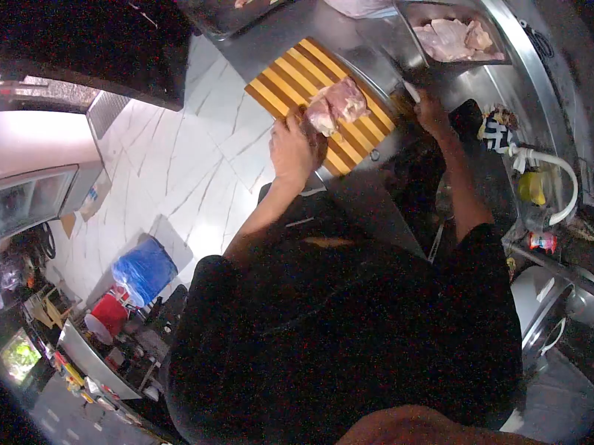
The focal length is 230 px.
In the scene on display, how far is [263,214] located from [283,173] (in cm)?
7.7

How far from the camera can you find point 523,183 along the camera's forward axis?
498 millimetres

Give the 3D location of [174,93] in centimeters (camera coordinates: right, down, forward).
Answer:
(-80.5, -81.9, 113.7)

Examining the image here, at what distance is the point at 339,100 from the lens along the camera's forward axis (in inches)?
16.27

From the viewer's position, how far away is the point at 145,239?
4.518ft

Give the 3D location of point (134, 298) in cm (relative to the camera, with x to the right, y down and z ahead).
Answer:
(-100.7, 46.6, 108.4)

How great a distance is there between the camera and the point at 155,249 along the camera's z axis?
138.3 cm

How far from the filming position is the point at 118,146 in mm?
1277

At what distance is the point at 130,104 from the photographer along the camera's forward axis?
1.135m

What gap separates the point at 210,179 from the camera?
1315 millimetres

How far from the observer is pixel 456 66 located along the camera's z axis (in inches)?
16.52

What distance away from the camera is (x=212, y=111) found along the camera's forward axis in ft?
3.911

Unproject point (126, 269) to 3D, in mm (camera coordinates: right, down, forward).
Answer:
(-1044, 291, 1082)
